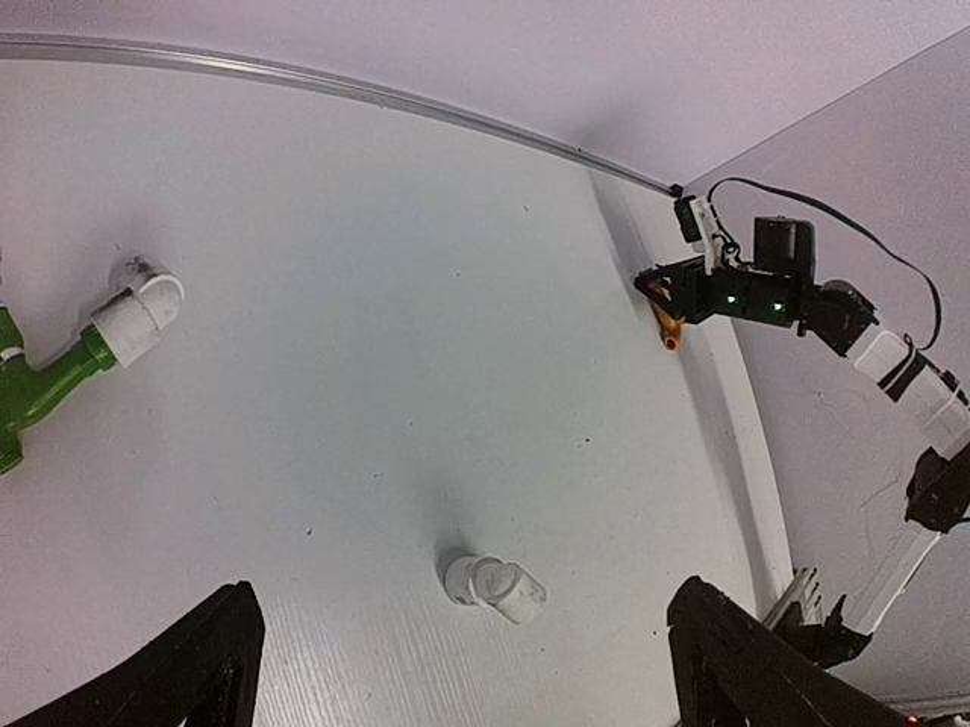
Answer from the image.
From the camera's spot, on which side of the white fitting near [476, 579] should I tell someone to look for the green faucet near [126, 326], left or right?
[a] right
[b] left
[b] left
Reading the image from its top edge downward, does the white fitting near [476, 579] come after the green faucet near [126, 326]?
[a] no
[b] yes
[b] yes
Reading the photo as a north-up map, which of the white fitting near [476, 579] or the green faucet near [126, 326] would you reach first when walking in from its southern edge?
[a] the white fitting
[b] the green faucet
[a] the white fitting
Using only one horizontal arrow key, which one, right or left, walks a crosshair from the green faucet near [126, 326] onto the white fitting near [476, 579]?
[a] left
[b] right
[b] right
